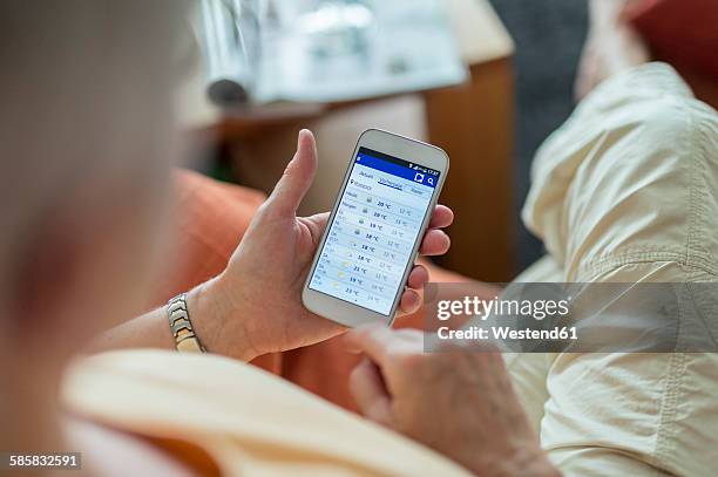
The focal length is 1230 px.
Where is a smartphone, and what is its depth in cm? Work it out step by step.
Position in the image: (374, 230)
Edge pixels: (337, 321), (410, 138)
Span in the image = √((410 − 337)² + (321 − 138)²) = 197 px
Physical span ≈ 13.0 cm
Distance = focal length × physical span ÷ span in the image = 1230 × 13.0 ÷ 197 = 81.2 cm
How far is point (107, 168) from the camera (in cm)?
58.7
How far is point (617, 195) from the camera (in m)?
0.842
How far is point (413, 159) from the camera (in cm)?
81.8
